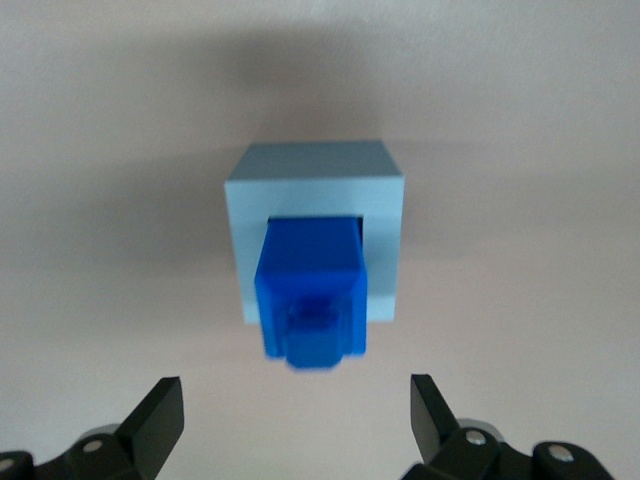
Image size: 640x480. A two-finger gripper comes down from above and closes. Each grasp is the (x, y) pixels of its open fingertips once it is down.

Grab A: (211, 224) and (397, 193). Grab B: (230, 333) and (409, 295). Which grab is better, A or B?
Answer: B

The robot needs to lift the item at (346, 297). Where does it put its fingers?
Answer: [[223, 300], [408, 275]]

